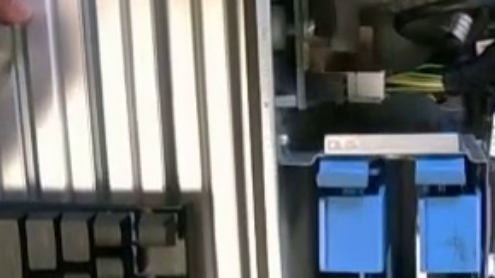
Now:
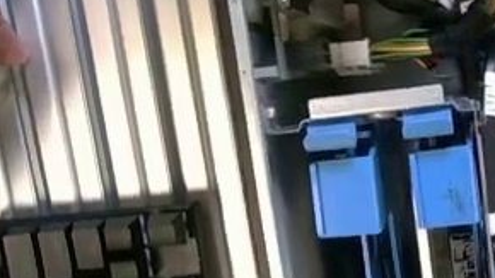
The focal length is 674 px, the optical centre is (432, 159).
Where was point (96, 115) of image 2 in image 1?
[96, 108]
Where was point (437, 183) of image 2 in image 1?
[444, 230]
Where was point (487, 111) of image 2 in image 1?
[492, 153]
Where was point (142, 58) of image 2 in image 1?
[149, 55]
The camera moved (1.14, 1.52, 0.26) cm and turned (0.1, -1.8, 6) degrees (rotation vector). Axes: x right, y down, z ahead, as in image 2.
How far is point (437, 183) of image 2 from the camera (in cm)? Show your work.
Same point in image 1: (444, 230)
Lens distortion: small
With the camera's turn undone = (444, 230) rotated by (-0.1, 1.8, -6) degrees = (473, 229)
Shift in y = 229 - 183 = 46 px
Pixels from centre = 229 - 159 = 70 px
Depth = (focal length * move down - pixels from centre * move ahead) / shift = (674 * 1.52 - 70 * 0.26) / 46 = (1024.48 - 18.2) / 46 = 1006.28 / 46 = 21.9 cm
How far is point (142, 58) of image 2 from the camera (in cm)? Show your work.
Same point in image 1: (149, 55)
Lens distortion: small
With the camera's turn undone = (149, 55) rotated by (-0.1, 1.8, -6) degrees = (165, 86)
Shift in y = 86 - 58 = 28 px
Pixels from centre = 86 - 159 = -73 px
Depth = (focal length * move down - pixels from centre * move ahead) / shift = (674 * 1.52 - (-73) * 0.26) / 28 = (1024.48 - (-18.98)) / 28 = 1043.46 / 28 = 37.3 cm
